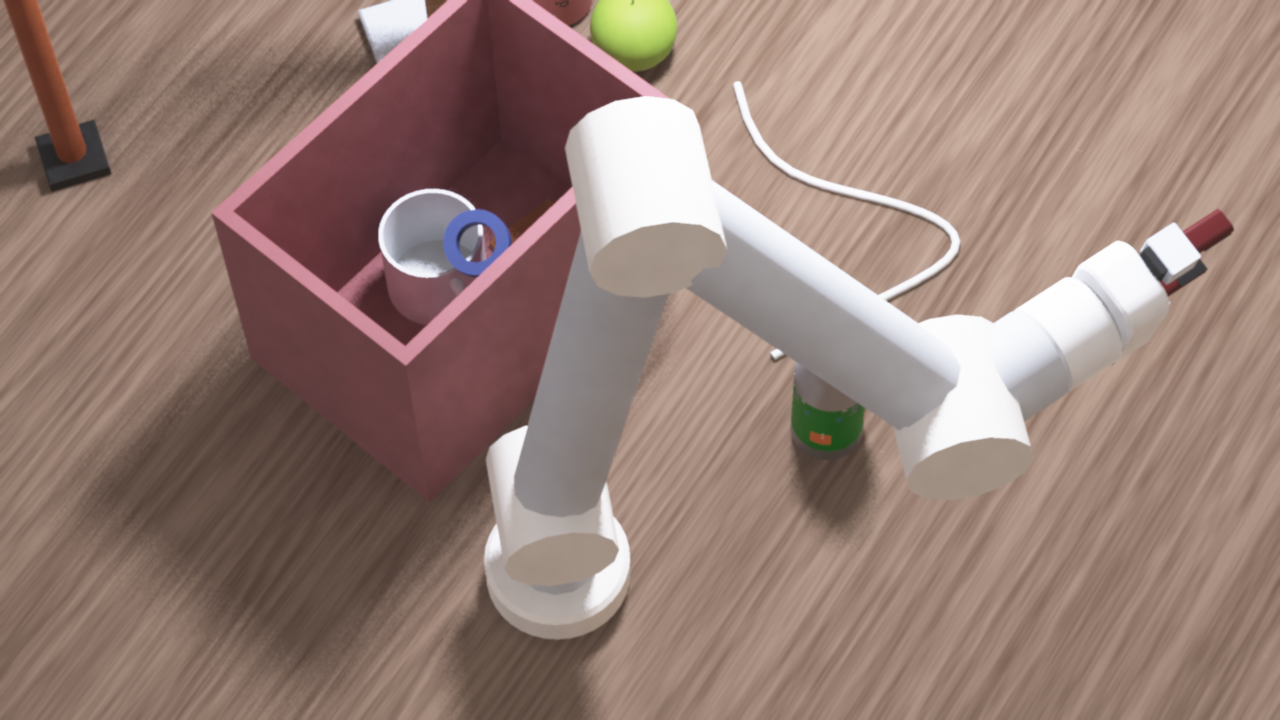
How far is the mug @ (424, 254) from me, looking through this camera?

As far as I can tell, the mug @ (424, 254) is 233 cm from the camera.

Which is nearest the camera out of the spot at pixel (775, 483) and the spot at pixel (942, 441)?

The spot at pixel (775, 483) and the spot at pixel (942, 441) differ in depth, and the closer of them is the spot at pixel (942, 441).

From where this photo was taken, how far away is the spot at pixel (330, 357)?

The photo places the spot at pixel (330, 357) at a depth of 214 cm.

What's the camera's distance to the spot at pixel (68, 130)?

Measured from the camera, the spot at pixel (68, 130) is 233 cm away.

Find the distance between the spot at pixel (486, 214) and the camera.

The distance between the lens and the spot at pixel (486, 214) is 222 cm.

